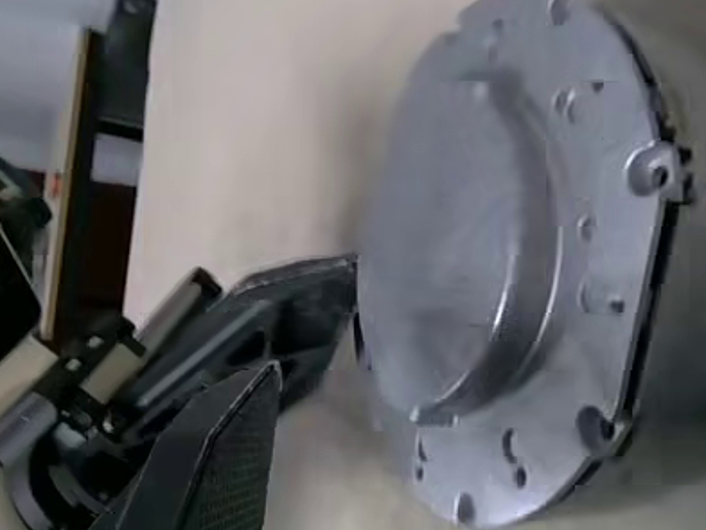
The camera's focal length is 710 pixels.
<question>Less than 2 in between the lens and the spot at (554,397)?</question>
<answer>no</answer>
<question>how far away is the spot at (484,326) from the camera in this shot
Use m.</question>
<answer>roughly 0.094 m</answer>
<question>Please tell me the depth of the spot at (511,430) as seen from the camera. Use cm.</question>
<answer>roughly 9.5 cm</answer>
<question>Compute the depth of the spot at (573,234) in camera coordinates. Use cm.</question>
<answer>roughly 8.7 cm</answer>
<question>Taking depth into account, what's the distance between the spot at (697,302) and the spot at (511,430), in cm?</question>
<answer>roughly 3.1 cm</answer>
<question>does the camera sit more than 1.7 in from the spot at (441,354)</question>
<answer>yes</answer>
